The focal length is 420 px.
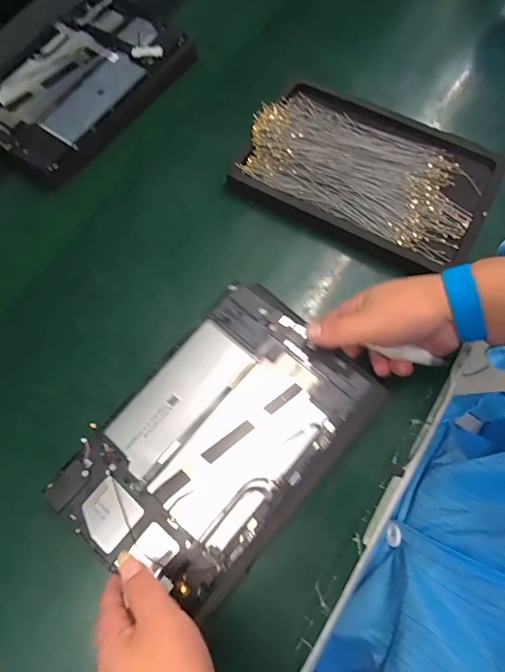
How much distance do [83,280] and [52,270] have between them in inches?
1.28

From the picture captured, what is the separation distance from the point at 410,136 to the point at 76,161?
1.162 feet

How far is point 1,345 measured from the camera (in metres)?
0.387

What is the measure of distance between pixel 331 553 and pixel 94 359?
26.2 cm

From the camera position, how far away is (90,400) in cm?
37.1

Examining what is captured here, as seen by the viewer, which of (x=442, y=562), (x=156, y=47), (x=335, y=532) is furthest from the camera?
(x=156, y=47)

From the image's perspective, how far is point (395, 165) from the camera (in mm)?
419

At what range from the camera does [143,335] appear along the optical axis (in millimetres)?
396

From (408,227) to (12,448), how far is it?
409 mm

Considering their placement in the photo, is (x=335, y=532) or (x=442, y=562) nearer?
(x=442, y=562)

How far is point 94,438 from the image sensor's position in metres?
0.350

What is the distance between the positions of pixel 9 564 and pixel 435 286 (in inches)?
15.34

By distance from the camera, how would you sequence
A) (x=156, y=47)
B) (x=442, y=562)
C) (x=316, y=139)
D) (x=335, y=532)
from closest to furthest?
(x=442, y=562)
(x=335, y=532)
(x=316, y=139)
(x=156, y=47)

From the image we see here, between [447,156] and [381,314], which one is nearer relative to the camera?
[381,314]

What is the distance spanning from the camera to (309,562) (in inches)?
13.27

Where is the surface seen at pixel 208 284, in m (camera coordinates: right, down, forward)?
(-0.043, -0.050, 0.408)

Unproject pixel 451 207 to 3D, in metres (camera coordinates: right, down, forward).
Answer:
(0.195, -0.127, 0.409)

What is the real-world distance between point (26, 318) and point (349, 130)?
37.8 centimetres

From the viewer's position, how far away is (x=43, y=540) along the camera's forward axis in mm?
341

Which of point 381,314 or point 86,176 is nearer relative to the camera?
point 381,314

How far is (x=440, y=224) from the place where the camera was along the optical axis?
40.5cm

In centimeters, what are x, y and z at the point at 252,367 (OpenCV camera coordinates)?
(0.0, 2.6, 35.9)

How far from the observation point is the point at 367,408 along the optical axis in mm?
342
